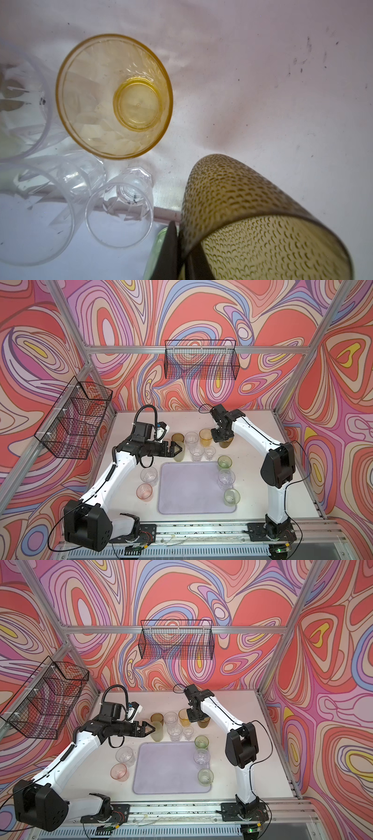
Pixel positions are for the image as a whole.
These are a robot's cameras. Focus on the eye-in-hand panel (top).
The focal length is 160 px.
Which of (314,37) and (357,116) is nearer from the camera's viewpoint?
(314,37)

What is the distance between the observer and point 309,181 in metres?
0.241

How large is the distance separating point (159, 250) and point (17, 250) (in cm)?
14.4

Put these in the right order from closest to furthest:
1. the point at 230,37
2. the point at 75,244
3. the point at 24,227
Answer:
the point at 24,227
the point at 230,37
the point at 75,244

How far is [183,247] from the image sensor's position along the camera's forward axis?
69mm

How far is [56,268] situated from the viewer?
8.71 inches

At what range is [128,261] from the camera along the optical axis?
0.757ft

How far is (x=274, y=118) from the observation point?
0.722 feet

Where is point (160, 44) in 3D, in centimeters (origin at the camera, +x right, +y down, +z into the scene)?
(-3.3, -10.9, 19.1)

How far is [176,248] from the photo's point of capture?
72mm

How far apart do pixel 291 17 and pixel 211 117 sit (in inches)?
5.96

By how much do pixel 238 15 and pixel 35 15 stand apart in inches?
9.36

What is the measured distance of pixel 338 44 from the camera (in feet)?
0.702

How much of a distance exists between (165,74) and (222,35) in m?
0.128

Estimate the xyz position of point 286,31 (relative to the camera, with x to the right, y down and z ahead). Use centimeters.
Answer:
(12.6, -12.8, 20.4)

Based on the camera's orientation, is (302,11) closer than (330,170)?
Yes

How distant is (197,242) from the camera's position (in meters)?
0.067
